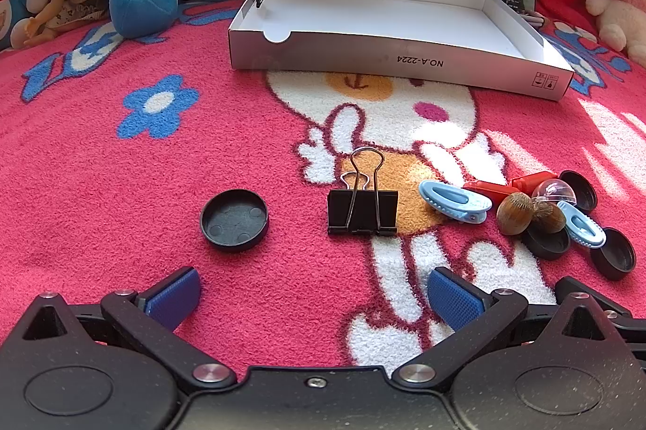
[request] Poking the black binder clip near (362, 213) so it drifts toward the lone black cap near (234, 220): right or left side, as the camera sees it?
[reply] Right
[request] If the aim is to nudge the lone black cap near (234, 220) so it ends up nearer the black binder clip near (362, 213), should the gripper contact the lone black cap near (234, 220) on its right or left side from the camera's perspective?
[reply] Left
